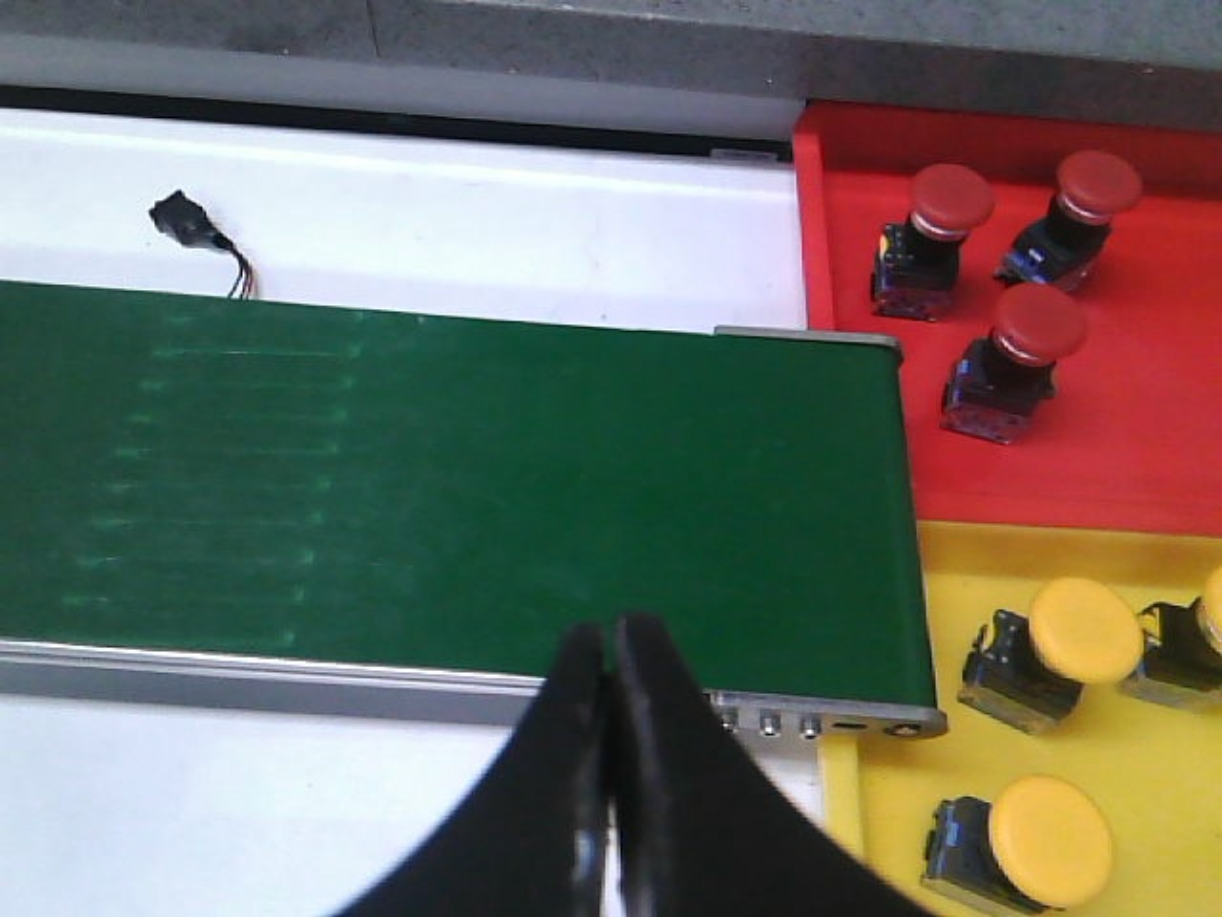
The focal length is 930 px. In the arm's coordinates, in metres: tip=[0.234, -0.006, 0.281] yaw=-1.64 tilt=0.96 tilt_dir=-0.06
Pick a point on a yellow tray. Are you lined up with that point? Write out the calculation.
Yellow tray: pixel (1148, 763)
Spot straight below the gripper: below the picture
Gap right in the picture ~ 0.203 m
Gap up in the picture ~ 0.058 m
Picture right, in the arm's axes = (cos(yaw), sin(yaw)) = (cos(-1.64), sin(-1.64)) = (-0.069, -0.998)
Picture up, in the arm's axes = (-sin(yaw), cos(yaw)) = (0.998, -0.069)
Move = gap right * picture right + gap up * picture up = 0.203 * (-0.069, -0.998) + 0.058 * (0.998, -0.069) = (0.044, -0.207) m
New position = tip + move = (0.234, -0.006) + (0.044, -0.207) = (0.278, -0.213) m
Length of the move = sqrt(0.044**2 + (-0.207)**2) = 0.212 m
Lined up (within 0.02 m)? 0.212 >= 0.02, so no
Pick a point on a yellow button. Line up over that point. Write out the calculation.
Yellow button: pixel (1051, 839)
Spot straight below the gripper: below the picture
Gap right in the picture ~ 0.127 m
Gap up in the picture ~ 0.017 m
Picture right, in the arm's axes = (cos(yaw), sin(yaw)) = (cos(-1.64), sin(-1.64)) = (-0.069, -0.998)
Picture up, in the arm's axes = (-sin(yaw), cos(yaw)) = (0.998, -0.069)
Move = gap right * picture right + gap up * picture up = 0.127 * (-0.069, -0.998) + 0.017 * (0.998, -0.069) = (0.008, -0.128) m
New position = tip + move = (0.234, -0.006) + (0.008, -0.128) = (0.242, -0.134) m
Length of the move = sqrt(0.008**2 + (-0.128)**2) = 0.128 m
Already lined up (within 0.02 m)? 0.128 >= 0.02, so no
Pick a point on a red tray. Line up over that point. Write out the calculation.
Red tray: pixel (1121, 453)
Spot straight below the gripper: below the picture
Gap right in the picture ~ 0.237 m
Gap up in the picture ~ 0.199 m
Picture right, in the arm's axes = (cos(yaw), sin(yaw)) = (cos(-1.64), sin(-1.64)) = (-0.069, -0.998)
Picture up, in the arm's axes = (-sin(yaw), cos(yaw)) = (0.998, -0.069)
Move = gap right * picture right + gap up * picture up = 0.237 * (-0.069, -0.998) + 0.199 * (0.998, -0.069) = (0.182, -0.250) m
New position = tip + move = (0.234, -0.006) + (0.182, -0.250) = (0.416, -0.256) m
Length of the move = sqrt(0.182**2 + (-0.250)**2) = 0.309 m
Already lined up (within 0.02 m)? 0.309 >= 0.02, so no
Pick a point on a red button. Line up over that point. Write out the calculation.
Red button: pixel (951, 199)
Spot straight below the gripper: below the picture
Gap right in the picture ~ 0.152 m
Gap up in the picture ~ 0.281 m
Picture right, in the arm's axes = (cos(yaw), sin(yaw)) = (cos(-1.64), sin(-1.64)) = (-0.069, -0.998)
Picture up, in the arm's axes = (-sin(yaw), cos(yaw)) = (0.998, -0.069)
Move = gap right * picture right + gap up * picture up = 0.152 * (-0.069, -0.998) + 0.281 * (0.998, -0.069) = (0.270, -0.171) m
New position = tip + move = (0.234, -0.006) + (0.270, -0.171) = (0.504, -0.177) m
Length of the move = sqrt(0.270**2 + (-0.171)**2) = 0.320 m
Already lined up (within 0.02 m)? 0.320 >= 0.02, so no
